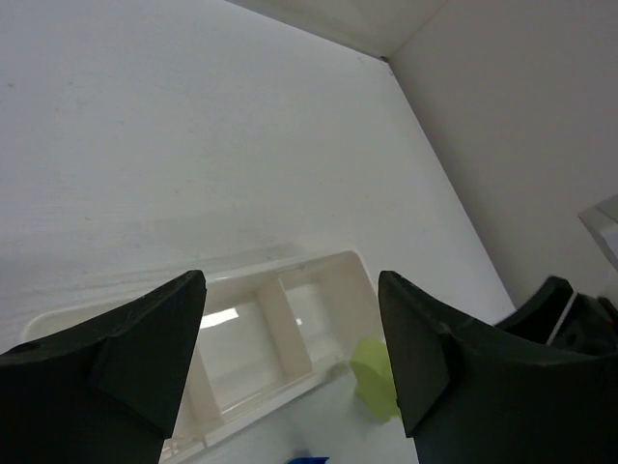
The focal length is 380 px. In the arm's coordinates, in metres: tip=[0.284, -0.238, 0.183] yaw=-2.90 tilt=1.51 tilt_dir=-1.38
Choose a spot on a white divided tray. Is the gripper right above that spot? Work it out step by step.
White divided tray: at (282, 321)
Going straight down, the gripper lands at: (154, 375)
Gap right in the image ≈ 0.088 m
Gap up in the image ≈ 0.053 m
Image right, in the arm's axes = (cos(yaw), sin(yaw)) = (cos(-2.90), sin(-2.90)) = (-0.971, -0.239)
Image up, in the arm's axes = (-sin(yaw), cos(yaw)) = (0.239, -0.971)
Move = gap right × image right + gap up × image up = 0.088 × (-0.971, -0.239) + 0.053 × (0.239, -0.971) = (-0.073, -0.072) m
New position = tip + move = (0.284, -0.238) + (-0.073, -0.072) = (0.211, -0.310) m
Length of the move = √((-0.073)² + (-0.072)²) = 0.103 m
Lined up (within 0.02 m)? 0.103 ≥ 0.02, so no
